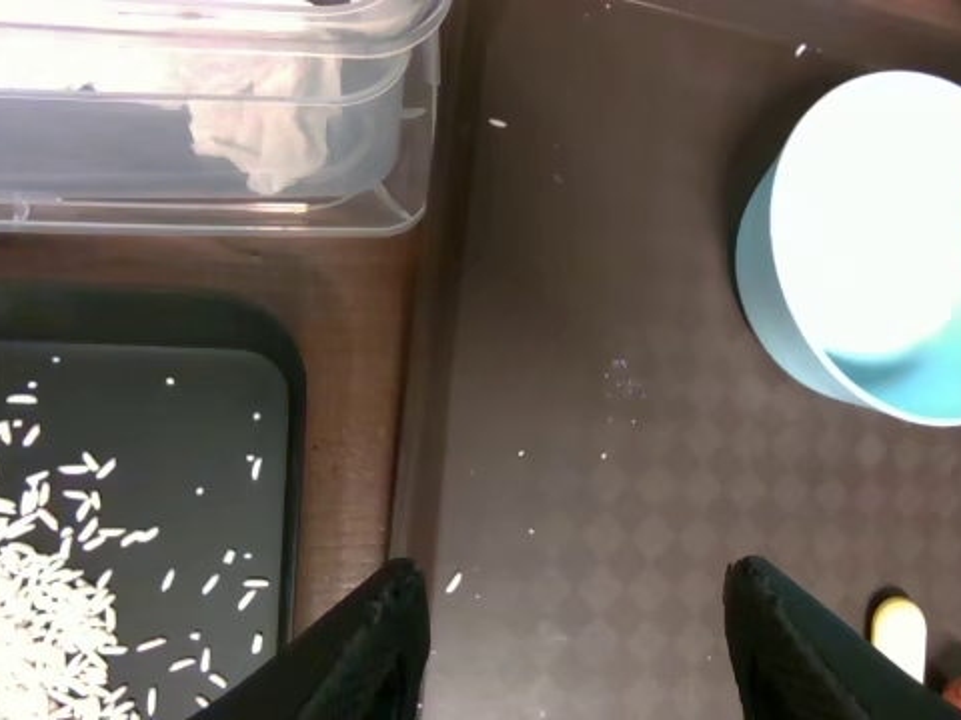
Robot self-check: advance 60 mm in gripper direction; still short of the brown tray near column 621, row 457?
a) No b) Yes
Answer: b)
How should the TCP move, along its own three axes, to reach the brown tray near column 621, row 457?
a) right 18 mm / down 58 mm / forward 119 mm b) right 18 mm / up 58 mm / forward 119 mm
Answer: a)
